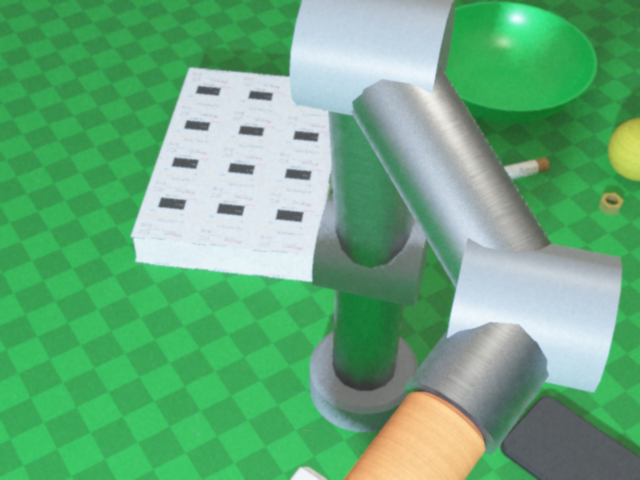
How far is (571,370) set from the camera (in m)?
0.475

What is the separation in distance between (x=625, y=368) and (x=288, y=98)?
431mm

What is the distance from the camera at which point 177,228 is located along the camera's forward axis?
92.6cm

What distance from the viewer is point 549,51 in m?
1.135

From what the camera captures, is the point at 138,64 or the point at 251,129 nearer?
the point at 251,129

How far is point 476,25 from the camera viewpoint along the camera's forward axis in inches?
45.26

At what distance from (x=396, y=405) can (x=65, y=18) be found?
662 millimetres

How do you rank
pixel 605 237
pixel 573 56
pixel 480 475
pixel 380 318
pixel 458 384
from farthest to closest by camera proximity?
pixel 573 56 > pixel 605 237 > pixel 480 475 > pixel 380 318 > pixel 458 384

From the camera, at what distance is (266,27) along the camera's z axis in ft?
3.909

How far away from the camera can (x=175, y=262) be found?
94.0 cm

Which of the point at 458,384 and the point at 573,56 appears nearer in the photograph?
the point at 458,384

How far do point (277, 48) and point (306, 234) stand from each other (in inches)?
12.81

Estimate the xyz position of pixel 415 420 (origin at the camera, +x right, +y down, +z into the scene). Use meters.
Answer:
(0.043, 0.081, 0.458)

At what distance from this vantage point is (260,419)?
2.726ft

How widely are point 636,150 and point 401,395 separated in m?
0.367

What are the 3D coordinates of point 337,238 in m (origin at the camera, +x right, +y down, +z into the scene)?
(0.012, -0.001, 0.694)

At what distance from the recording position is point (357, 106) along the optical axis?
1.704 feet

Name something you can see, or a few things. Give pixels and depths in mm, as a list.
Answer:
- battery (527, 168): 1018 mm
- book (237, 179): 970 mm
